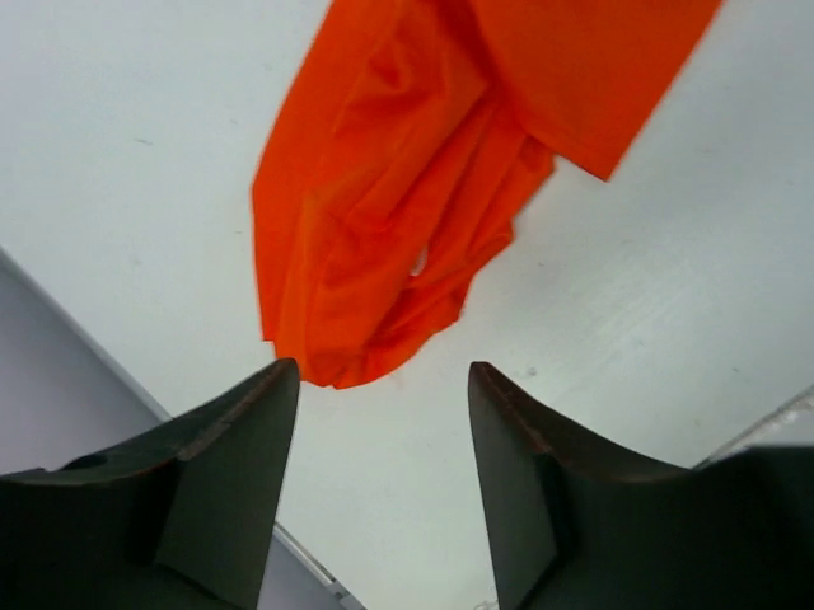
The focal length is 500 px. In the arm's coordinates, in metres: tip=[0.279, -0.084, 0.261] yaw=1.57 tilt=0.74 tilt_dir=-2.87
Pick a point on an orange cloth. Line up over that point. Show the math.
Orange cloth: pixel (430, 111)
Where the gripper would land: (470, 282)
Offset right in the picture ~ -0.022 m
Offset up in the picture ~ 0.113 m
Picture right, in the arm's axes = (cos(yaw), sin(yaw)) = (cos(1.57), sin(1.57)) = (0.001, 1.000)
Picture up, in the arm's axes = (-sin(yaw), cos(yaw)) = (-1.000, 0.001)
Move = offset right * picture right + offset up * picture up = -0.022 * (0.001, 1.000) + 0.113 * (-1.000, 0.001) = (-0.113, -0.022) m
New position = tip + move = (0.279, -0.084) + (-0.113, -0.022) = (0.166, -0.106) m
Distance to move = sqrt((-0.113)**2 + (-0.022)**2) = 0.115 m
Lined up before the move (within 0.02 m)? 0.115 >= 0.02, so no
